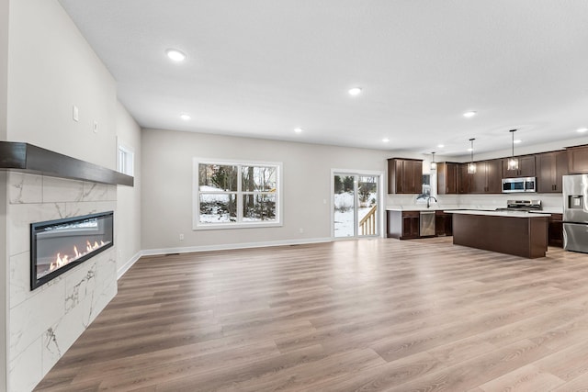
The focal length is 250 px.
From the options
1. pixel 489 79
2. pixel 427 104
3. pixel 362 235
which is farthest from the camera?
pixel 362 235

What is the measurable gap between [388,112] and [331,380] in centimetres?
398

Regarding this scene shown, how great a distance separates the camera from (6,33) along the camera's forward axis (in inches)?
56.4

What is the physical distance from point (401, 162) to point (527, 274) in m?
4.37

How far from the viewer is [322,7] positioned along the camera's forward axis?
1.94 metres

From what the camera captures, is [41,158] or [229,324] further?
[229,324]

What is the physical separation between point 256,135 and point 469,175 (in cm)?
707

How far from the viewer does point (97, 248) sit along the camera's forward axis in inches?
103

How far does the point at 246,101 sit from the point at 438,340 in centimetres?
367

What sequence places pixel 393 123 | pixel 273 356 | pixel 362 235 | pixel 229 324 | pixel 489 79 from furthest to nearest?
pixel 362 235
pixel 393 123
pixel 489 79
pixel 229 324
pixel 273 356

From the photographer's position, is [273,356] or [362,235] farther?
[362,235]

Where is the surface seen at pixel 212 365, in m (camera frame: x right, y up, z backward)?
(-0.58, -1.22, -1.82)

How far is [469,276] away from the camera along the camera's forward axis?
3.80m

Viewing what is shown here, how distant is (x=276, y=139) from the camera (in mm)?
6246

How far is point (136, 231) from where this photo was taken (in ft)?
15.9

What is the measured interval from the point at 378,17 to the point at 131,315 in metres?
3.59

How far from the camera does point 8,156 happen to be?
1.28 m

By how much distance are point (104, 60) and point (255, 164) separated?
3667mm

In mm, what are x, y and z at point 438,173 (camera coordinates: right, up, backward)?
(4821, 765, -8461)

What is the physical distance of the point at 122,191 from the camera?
397 cm

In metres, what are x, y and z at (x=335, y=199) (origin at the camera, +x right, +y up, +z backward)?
(1.19, -0.10, -7.23)

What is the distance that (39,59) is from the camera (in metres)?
1.73

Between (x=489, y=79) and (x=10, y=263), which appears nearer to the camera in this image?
(x=10, y=263)
